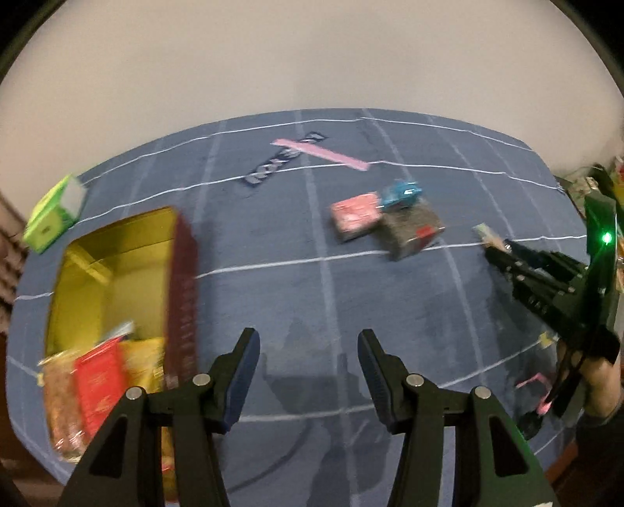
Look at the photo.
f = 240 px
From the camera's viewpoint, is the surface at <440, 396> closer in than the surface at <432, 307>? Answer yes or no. Yes.
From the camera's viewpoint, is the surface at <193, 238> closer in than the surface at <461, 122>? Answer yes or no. Yes.
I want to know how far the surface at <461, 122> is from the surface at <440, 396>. Roughly 52.9 cm.
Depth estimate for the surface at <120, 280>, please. Roughly 20.5 cm.
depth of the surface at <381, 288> Roughly 19.6 cm.
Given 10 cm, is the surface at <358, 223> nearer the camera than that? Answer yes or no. No.
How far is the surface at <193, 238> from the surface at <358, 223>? Roughly 15.2 cm.
